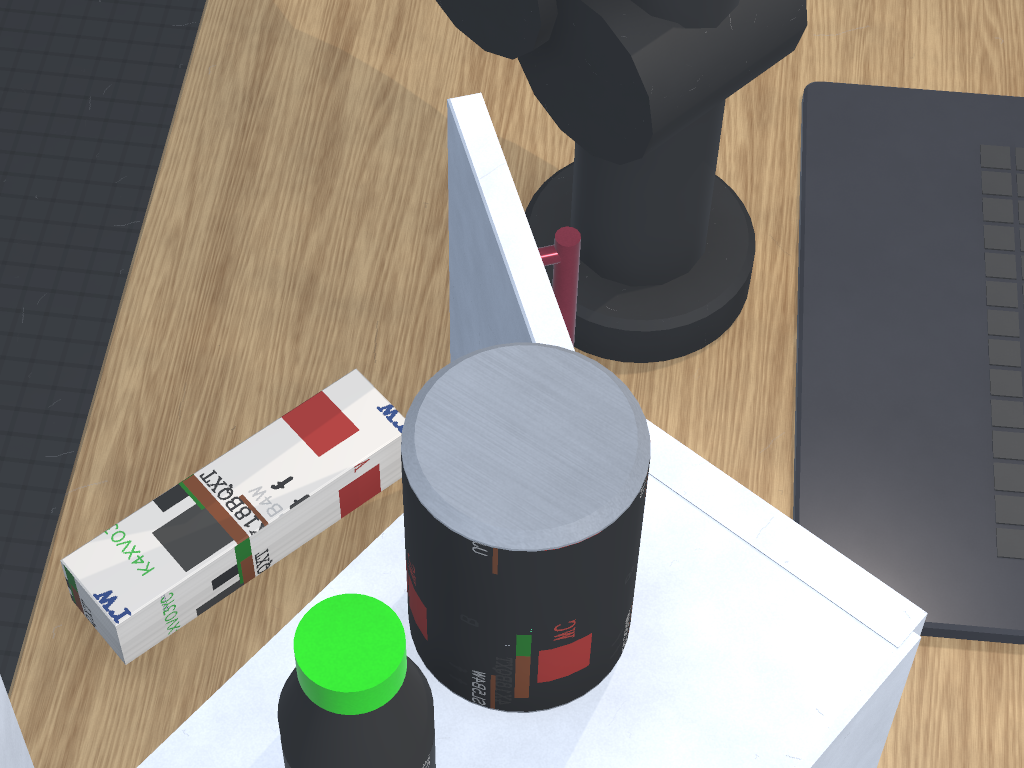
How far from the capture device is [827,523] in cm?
106.7

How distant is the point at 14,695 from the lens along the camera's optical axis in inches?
40.18

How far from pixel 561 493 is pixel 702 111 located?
15.92 inches

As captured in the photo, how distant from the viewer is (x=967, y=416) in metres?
1.105

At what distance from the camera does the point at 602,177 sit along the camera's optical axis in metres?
1.065

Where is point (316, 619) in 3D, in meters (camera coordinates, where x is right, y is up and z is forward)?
(-0.053, -0.063, 0.595)

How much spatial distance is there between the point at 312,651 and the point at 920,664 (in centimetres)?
51.4

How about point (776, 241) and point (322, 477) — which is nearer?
point (322, 477)

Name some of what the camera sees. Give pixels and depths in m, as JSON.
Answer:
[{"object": "box", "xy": [236, 516], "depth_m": 1.034}, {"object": "bottle", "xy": [355, 691], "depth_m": 0.583}]

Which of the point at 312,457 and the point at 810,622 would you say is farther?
the point at 312,457

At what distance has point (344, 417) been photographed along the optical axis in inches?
42.02

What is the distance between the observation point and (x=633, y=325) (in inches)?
43.65

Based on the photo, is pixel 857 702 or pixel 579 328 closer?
pixel 857 702

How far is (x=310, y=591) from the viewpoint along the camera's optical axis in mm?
1055

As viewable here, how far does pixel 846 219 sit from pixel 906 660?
1.553 feet

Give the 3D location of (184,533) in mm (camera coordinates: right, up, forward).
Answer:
(-152, -69, 1028)

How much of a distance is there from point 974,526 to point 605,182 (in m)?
0.243

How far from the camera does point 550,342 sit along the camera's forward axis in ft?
2.654
